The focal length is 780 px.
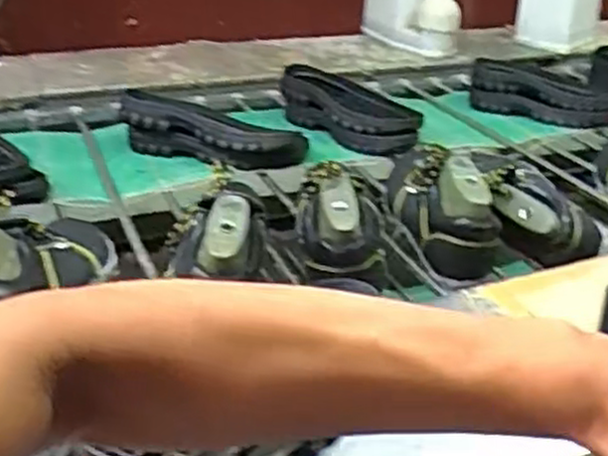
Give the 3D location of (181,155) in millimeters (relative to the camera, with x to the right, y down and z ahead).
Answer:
(-182, -109, 1207)

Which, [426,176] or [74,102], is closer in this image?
[426,176]

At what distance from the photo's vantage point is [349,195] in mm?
823

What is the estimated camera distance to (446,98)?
5.351ft

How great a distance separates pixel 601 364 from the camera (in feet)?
1.129

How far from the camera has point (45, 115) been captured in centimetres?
139.4

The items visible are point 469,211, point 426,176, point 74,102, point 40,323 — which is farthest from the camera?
point 74,102

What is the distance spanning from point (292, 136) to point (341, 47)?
0.745 metres

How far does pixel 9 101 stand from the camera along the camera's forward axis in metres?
1.407

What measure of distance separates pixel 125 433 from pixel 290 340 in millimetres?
79

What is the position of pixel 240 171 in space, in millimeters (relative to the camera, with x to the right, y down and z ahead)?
(-91, -83, 1169)

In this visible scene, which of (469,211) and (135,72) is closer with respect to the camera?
(469,211)

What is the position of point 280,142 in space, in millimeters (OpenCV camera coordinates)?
(-33, -125, 1157)

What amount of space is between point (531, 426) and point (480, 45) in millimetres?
1793

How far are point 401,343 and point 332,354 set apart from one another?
3.1 cm

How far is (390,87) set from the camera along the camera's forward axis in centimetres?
166.5

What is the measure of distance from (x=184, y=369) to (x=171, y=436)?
0.115 feet

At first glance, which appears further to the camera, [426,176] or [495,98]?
[495,98]

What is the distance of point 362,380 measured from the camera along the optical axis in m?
0.345

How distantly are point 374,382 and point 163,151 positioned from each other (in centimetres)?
92.3

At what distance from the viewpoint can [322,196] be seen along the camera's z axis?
84.2 cm

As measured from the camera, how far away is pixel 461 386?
344 mm

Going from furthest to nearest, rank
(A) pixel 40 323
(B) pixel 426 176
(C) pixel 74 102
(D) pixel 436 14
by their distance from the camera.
(D) pixel 436 14
(C) pixel 74 102
(B) pixel 426 176
(A) pixel 40 323
